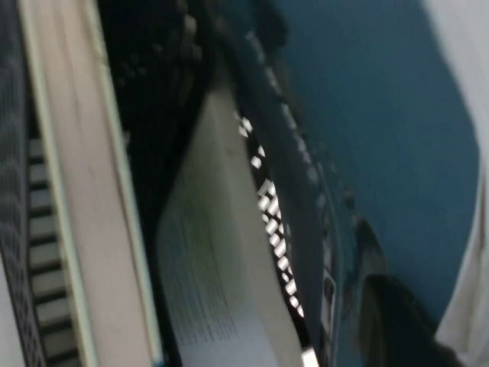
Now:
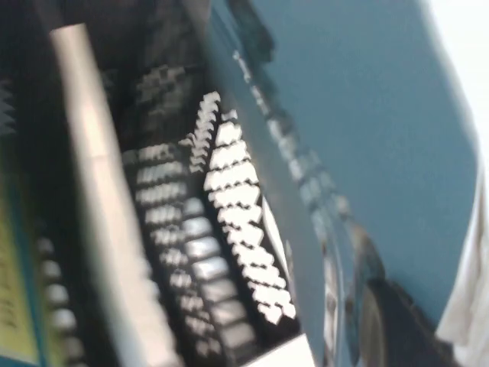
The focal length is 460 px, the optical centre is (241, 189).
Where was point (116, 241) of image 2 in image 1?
[249, 238]
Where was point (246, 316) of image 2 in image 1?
on the gripper
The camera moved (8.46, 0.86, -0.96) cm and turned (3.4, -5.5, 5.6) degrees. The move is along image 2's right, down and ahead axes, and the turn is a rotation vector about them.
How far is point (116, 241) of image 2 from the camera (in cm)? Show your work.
Same point in image 1: (249, 238)
Lens distortion: small
Corrected for the turn = (249, 238) rotated by (-3.4, 5.5, -5.6) degrees = (300, 263)
Shift in x = 300 − 116 = 184 px
Pixels from centre = 300 − 241 = 59 px
Depth = (focal length × move right − pixels from centre × move ahead) / shift = (460 × 8.46 − 59 × (-0.96)) / 184 = (3891.6 − (-56.64)) / 184 = 3948.24 / 184 = 21.5 cm
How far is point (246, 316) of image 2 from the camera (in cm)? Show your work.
Same point in image 1: it moves with the camera, so can't triangulate
Depth ≈ 8.8 cm
